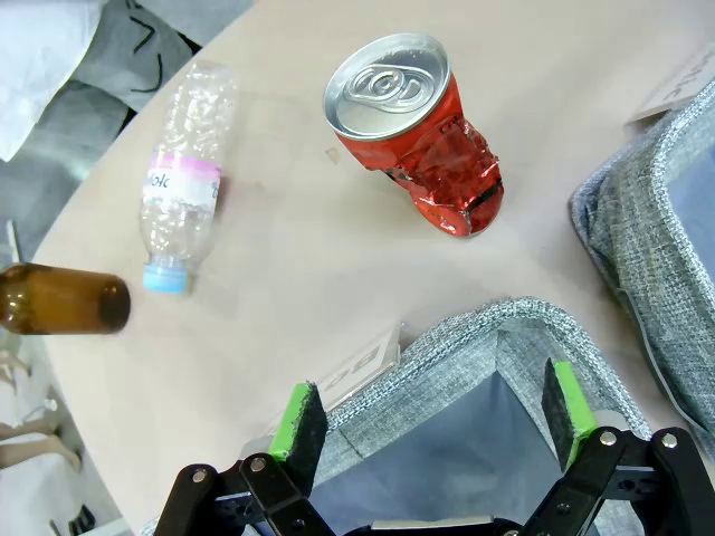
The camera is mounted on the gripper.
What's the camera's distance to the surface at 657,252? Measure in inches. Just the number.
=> 5.1
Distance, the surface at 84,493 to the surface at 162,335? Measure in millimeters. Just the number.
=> 1511
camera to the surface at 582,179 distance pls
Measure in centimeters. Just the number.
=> 22.5
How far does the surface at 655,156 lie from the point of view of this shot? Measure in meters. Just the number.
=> 0.120
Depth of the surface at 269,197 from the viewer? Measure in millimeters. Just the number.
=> 285
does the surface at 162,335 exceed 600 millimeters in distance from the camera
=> No.
